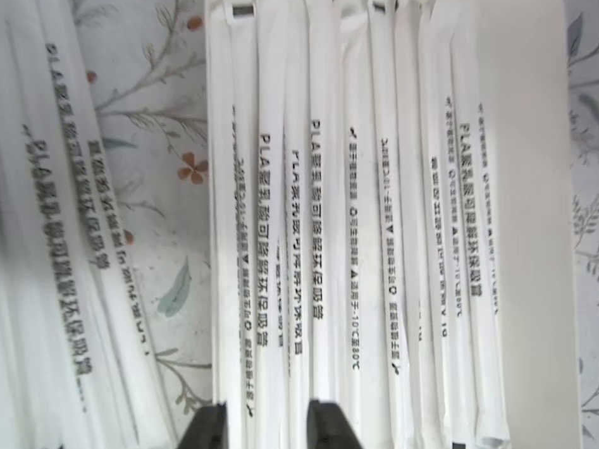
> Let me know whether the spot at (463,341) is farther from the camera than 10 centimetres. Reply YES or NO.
YES
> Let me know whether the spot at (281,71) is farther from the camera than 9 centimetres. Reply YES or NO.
YES
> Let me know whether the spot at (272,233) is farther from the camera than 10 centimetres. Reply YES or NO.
YES
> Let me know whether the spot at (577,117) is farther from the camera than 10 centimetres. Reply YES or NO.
YES
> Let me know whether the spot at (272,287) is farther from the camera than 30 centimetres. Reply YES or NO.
NO
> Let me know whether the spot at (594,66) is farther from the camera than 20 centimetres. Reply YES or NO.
YES
